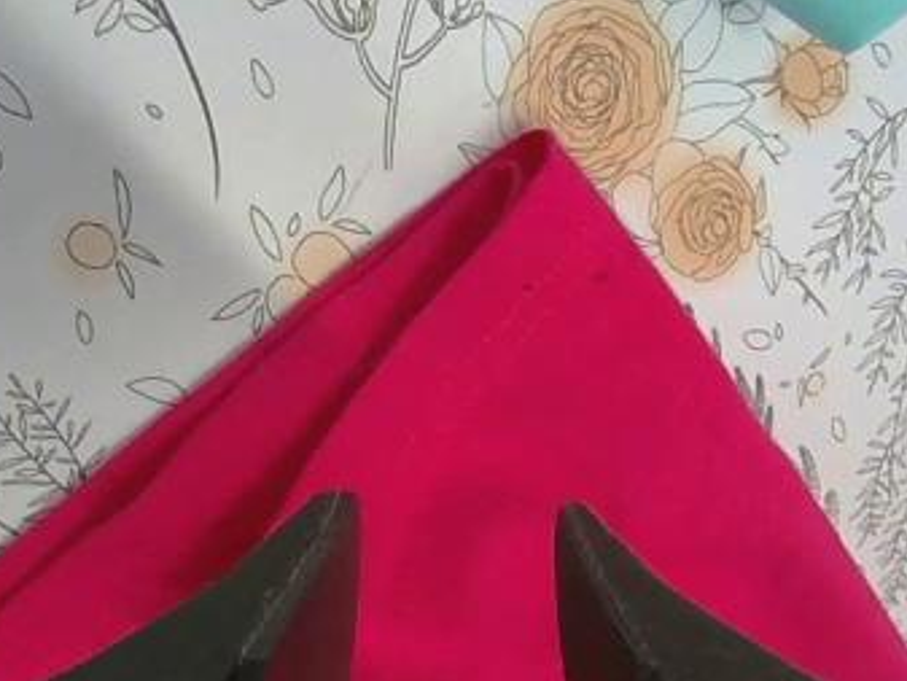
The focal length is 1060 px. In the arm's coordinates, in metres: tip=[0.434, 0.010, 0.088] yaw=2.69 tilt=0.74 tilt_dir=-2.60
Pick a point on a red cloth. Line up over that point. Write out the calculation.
Red cloth: pixel (499, 370)
Where the gripper would land: (306, 406)
Gap right in the image ≈ 0.040 m
Gap up in the image ≈ 0.004 m
Image right, in the arm's axes = (cos(yaw), sin(yaw)) = (cos(2.69), sin(2.69)) = (-0.900, 0.436)
Image up, in the arm's axes = (-sin(yaw), cos(yaw)) = (-0.436, -0.900)
Move = gap right × image right + gap up × image up = 0.040 × (-0.900, 0.436) + 0.004 × (-0.436, -0.900) = (-0.038, 0.014) m
Goal = tip + move = (0.434, 0.010) + (-0.038, 0.014) = (0.396, 0.024) m
Distance to move = √((-0.038)² + 0.014²) = 0.040 m
Lined up already (within 0.02 m)? 0.040 ≥ 0.02, so no
